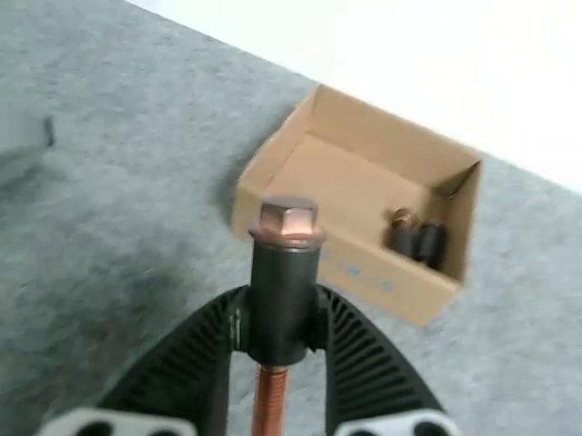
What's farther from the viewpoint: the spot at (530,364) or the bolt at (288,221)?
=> The spot at (530,364).
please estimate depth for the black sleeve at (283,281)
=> 10.6 centimetres.
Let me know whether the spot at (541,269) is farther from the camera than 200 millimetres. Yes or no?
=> Yes.
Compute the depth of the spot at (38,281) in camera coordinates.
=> 23.4 centimetres.
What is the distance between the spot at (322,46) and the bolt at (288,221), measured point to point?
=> 37.0 centimetres.
